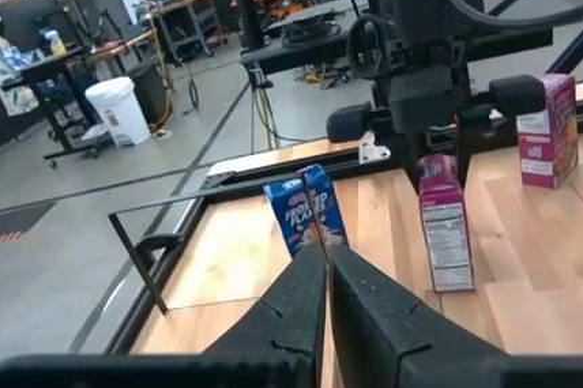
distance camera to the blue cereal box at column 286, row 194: 48.9 centimetres.
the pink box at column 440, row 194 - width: 4.0 centimetres.
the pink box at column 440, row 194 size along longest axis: 14.1 centimetres.
